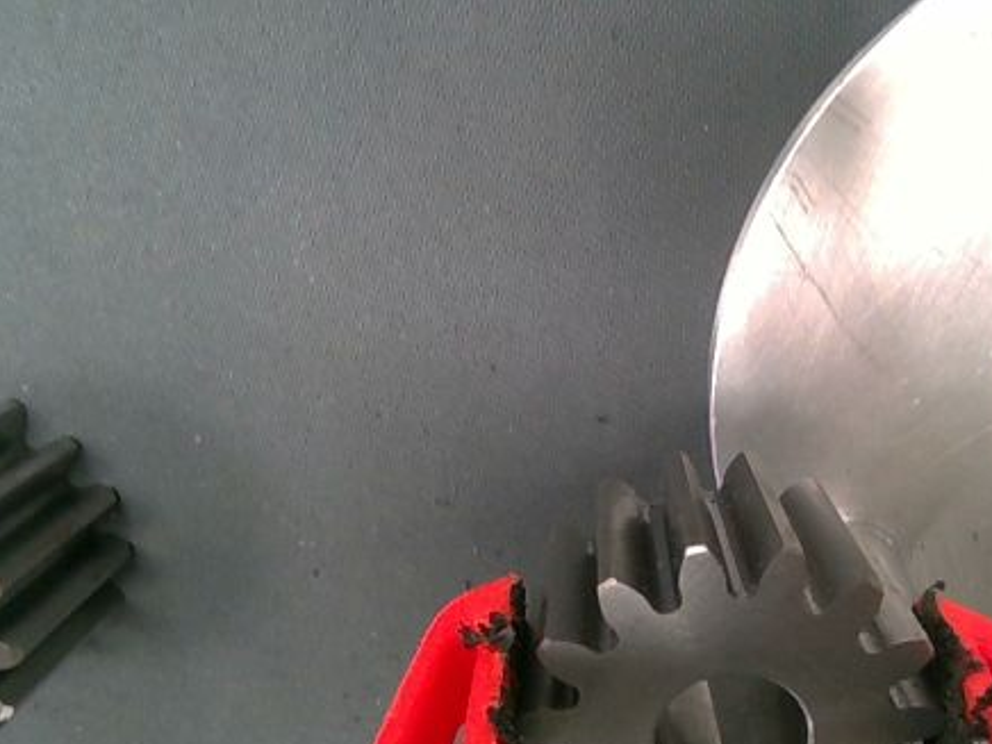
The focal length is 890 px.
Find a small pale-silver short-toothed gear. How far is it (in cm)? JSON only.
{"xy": [724, 704], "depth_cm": 9.5}
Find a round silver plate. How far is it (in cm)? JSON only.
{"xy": [972, 167], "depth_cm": 11.7}
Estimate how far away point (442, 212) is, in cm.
12.7
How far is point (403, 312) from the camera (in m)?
0.132
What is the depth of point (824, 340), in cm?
12.6
